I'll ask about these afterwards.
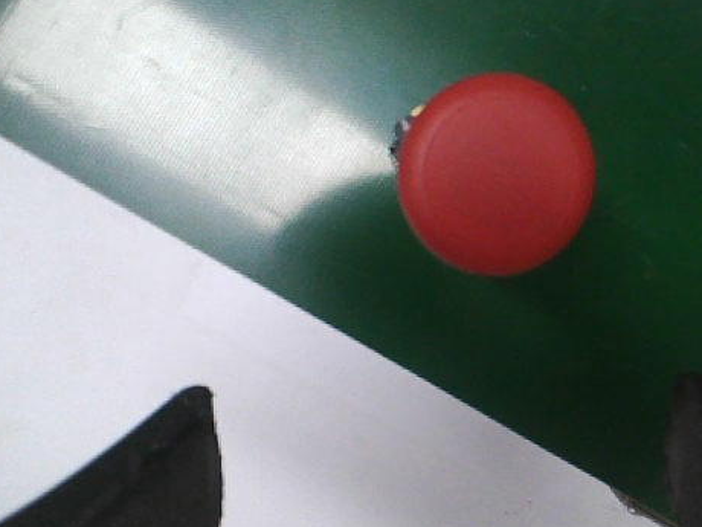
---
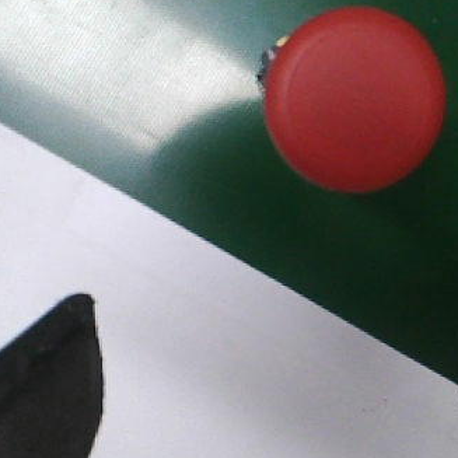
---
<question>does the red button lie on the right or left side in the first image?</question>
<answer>right</answer>
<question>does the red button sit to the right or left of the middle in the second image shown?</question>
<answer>right</answer>
